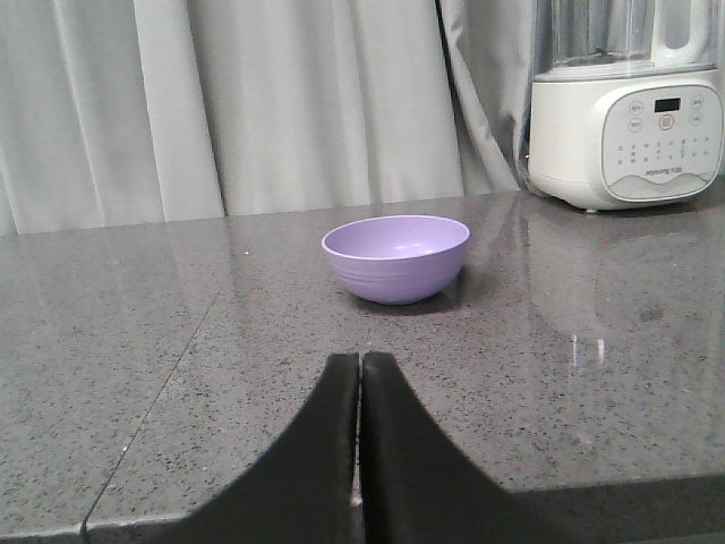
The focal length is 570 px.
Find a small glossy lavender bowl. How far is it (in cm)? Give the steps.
Position in the image: (393, 260)
Opposite edges: (327, 260), (462, 260)
Size in the image = 462 − 327 = 135 px
Physical size ≈ 11.5 cm
Distance from the camera = focal length × physical size ÷ size in the image = 570 × 11.5 ÷ 135 = 48.6 cm
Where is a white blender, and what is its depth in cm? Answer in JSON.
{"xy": [628, 104], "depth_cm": 66.1}
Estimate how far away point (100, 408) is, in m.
0.390
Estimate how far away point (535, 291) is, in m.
0.517
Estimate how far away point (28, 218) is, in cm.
89.8
